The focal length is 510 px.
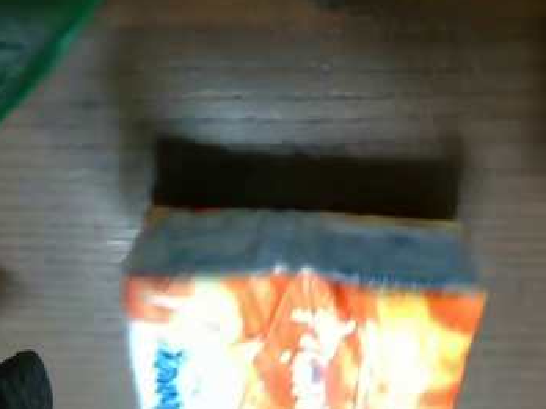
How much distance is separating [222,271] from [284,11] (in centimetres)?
5.3

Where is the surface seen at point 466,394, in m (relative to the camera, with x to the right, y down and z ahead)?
(0.056, 0.055, 0.146)

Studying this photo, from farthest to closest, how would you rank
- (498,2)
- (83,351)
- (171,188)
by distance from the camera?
1. (83,351)
2. (171,188)
3. (498,2)

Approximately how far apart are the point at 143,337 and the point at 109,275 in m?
0.036

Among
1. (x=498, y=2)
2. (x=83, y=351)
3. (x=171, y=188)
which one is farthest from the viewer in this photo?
(x=83, y=351)

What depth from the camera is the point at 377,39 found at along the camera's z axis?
10.2cm

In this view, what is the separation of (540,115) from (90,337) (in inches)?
5.02

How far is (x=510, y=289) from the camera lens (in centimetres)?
12.8

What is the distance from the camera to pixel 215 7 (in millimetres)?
101

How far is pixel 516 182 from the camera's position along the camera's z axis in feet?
0.378

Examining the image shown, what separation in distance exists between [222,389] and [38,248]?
60 mm

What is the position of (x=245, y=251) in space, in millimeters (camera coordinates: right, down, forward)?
(-5, 9, 101)

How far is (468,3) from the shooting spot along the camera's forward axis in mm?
98

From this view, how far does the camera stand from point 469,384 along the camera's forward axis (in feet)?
0.473

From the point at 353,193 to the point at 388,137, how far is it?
16 mm

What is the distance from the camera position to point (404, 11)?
9.9cm

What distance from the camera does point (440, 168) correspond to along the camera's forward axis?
11.4 centimetres

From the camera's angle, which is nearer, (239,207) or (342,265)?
(342,265)

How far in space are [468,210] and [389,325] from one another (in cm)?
3.9

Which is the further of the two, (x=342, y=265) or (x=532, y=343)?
(x=532, y=343)

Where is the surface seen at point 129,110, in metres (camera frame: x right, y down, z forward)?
(-0.031, -0.021, 0.112)

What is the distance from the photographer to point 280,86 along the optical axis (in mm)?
108
